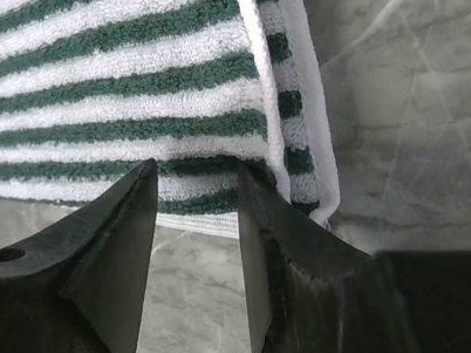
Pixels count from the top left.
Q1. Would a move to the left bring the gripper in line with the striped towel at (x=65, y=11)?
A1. Yes.

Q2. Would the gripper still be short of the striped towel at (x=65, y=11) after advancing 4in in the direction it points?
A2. No.

